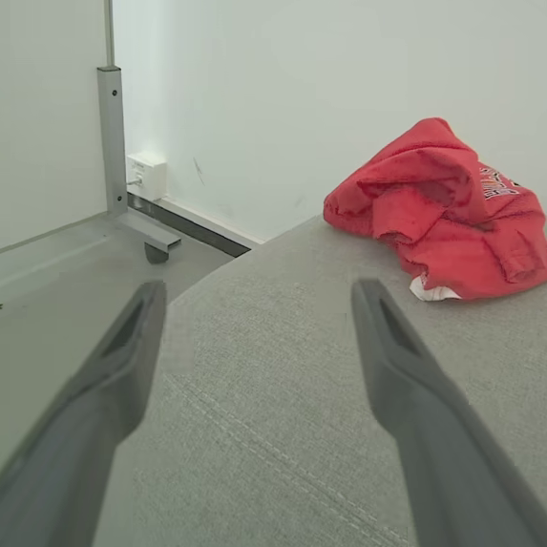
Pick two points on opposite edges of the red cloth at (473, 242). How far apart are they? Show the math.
Real span ≈ 16.3 cm
Edge pixels: (371, 159), (529, 288)
Span in the image = √((529 - 371)² + (288 - 159)²) = 204 px
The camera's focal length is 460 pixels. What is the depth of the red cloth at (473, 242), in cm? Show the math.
Depth = focal length · real span / span in the image = 460 · 16.3 / 204 = 36.8 cm
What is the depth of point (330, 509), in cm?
25.1
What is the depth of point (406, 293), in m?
0.37
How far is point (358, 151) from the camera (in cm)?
80.0
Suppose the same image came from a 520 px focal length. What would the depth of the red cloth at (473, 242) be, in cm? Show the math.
Depth = focal length · real span / span in the image = 520 · 16.3 / 204 = 41.5 cm
